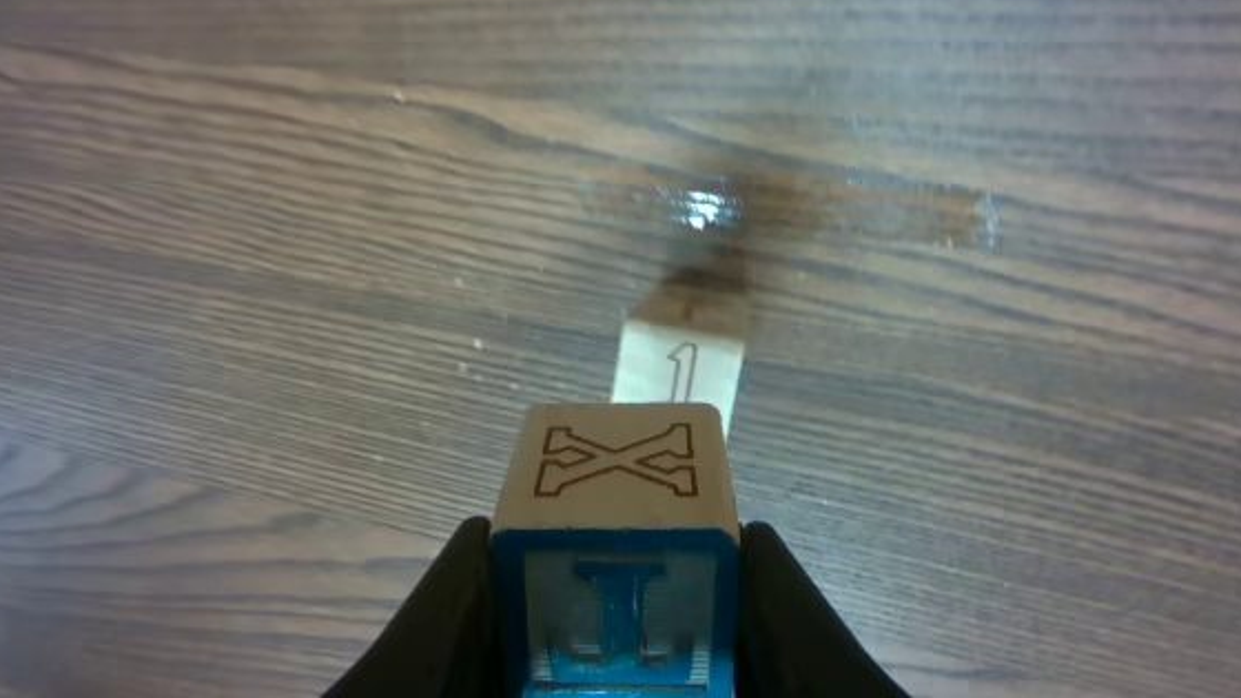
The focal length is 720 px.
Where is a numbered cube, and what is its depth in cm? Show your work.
Position in the image: (617, 512)
Endpoints: (493, 550), (736, 550)
Span in the image = 736 - 493 = 243 px
True span: about 2.8 cm
Distance = focal length * true span / span in the image = 720 * 2.8 / 243 = 8.3 cm
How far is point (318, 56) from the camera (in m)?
0.244
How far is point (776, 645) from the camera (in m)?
0.065
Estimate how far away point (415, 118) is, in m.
0.241
